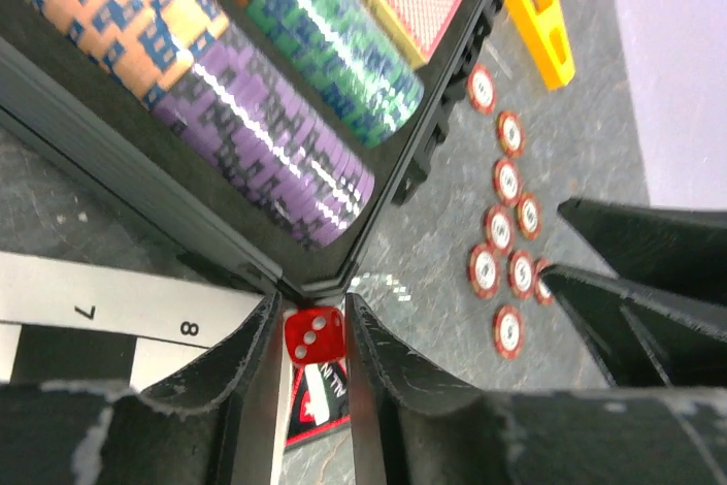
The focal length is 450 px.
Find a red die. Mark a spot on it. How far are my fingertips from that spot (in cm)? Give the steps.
Where the fingertips would meet: pixel (313, 305), depth ≈ 14.9 cm
Red die: pixel (314, 325), depth ≈ 14.8 cm
Forward = object depth - fingertip depth = 14.8 - 14.9 = -0.1 cm
Right of the fingertips ≈ 0.0 cm
Down from the fingertips ≈ 0.7 cm
Straight-line distance = sqrt(forward^2 + right^2 + down^2) = sqrt((-0.1)^2 + 0.0^2 + 0.7^2) = 0.7 cm
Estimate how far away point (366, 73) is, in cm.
16.0
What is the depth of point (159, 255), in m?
0.18
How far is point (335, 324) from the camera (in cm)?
14.9
